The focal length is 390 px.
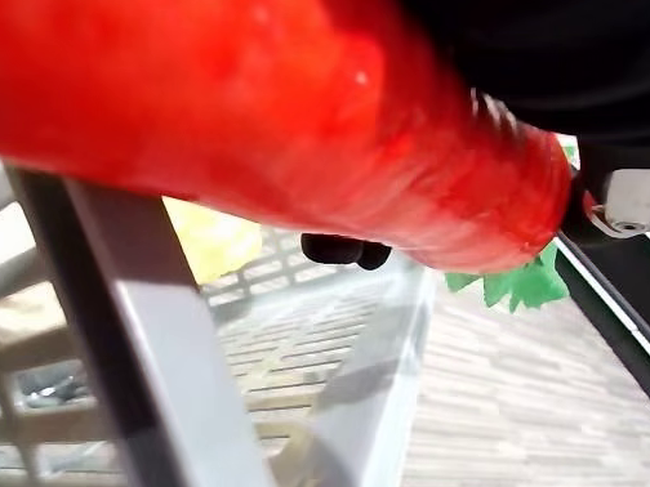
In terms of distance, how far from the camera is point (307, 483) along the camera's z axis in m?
0.087

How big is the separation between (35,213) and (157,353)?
2.9 cm

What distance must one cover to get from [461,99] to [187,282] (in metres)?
0.065

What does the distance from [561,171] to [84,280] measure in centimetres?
14.0

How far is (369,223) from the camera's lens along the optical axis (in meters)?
0.082

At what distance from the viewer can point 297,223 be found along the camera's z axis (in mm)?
76

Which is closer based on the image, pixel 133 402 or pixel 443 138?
pixel 133 402

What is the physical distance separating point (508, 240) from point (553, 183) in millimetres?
23

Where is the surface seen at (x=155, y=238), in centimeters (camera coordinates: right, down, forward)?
(-2.9, -0.1, 6.5)

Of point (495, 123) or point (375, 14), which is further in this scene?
point (495, 123)

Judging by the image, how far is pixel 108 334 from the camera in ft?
0.194

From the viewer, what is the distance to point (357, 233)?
8.5 centimetres

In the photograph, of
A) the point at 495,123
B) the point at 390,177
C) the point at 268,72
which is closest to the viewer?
the point at 268,72

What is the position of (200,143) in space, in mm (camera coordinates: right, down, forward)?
(-16, -13, 50)

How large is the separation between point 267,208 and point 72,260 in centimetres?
3.3

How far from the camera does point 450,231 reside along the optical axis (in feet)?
0.339

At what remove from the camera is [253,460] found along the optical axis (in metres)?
0.063

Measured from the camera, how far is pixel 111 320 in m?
0.060

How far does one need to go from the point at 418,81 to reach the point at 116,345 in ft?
0.209

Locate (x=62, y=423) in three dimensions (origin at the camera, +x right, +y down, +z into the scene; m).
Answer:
(-0.058, 0.040, 0.081)

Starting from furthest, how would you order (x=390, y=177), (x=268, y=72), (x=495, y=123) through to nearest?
(x=495, y=123) → (x=390, y=177) → (x=268, y=72)

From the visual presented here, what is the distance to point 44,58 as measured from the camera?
0.121ft

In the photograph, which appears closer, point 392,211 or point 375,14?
point 375,14
